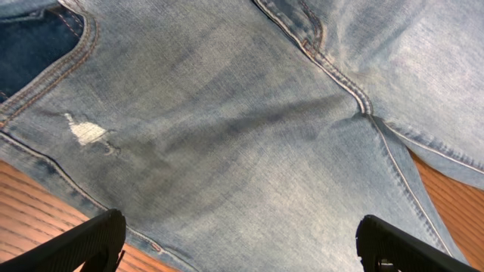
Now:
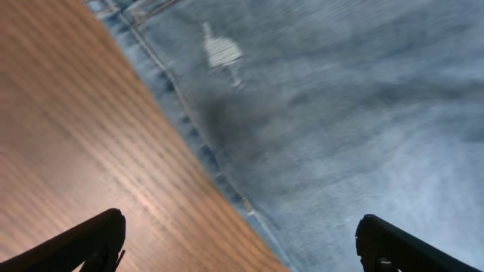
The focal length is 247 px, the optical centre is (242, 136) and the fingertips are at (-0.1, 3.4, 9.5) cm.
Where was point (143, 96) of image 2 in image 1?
[28, 184]
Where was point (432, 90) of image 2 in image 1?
[263, 117]
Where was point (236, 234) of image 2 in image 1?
out of view
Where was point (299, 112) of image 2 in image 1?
[172, 158]
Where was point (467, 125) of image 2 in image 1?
[295, 135]
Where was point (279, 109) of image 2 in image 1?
[155, 160]
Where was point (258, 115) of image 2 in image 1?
[138, 171]
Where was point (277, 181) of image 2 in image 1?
[175, 218]
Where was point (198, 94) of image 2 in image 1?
[78, 169]
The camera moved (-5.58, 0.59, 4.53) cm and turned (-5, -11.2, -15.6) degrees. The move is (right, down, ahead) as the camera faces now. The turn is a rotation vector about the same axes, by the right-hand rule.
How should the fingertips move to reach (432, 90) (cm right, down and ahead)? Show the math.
Same point in image 1: (263, 117)
Lens distortion: small
With the camera's turn undone = (263, 117) rotated by (5, 11.2, 15.6) degrees = (321, 108)
Disparity in x = 321 - 432 = -111 px
Pixels from centre = 321 - 242 = 79 px
Depth = (focal length * move right - pixels from centre * move ahead) / disparity = (247 * (-5.58) - 79 * 4.53) / (-111) = (-1378.26 - 357.87) / (-111) = -1736.13 / (-111) = 15.6 cm
Right of the camera = (x - centre x) * depth / focal length = (432 - 242) * 15.6 / 247 = 12.0 cm
Down from the camera = (y - centre y) * depth / focal length = (90 - 136) * 15.6 / 247 = -2.9 cm
From the fingertips = (right, down, depth) - fingertips = (12.0, -2.9, 15.6) - (-0.1, 3.4, 9.5) = (12.1, -6.3, 6.1) cm
If I closed now, would that point be between the fingertips? no
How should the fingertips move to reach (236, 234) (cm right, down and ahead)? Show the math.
Same point in image 1: out of view, so can't triangulate
Depth by eye ~ 18.4 cm
Right of the camera = (x - centre x) * depth / focal length = (236 - 242) * 18.4 / 247 = -0.4 cm
Down from the camera = (y - centre y) * depth / focal length = (234 - 136) * 18.4 / 247 = 7.3 cm
From the fingertips = (right, down, depth) - fingertips = (-0.4, 7.3, 18.4) - (-0.1, 3.4, 9.5) = (-0.3, 3.9, 8.9) cm
If I closed now, would that point be between the fingertips? no
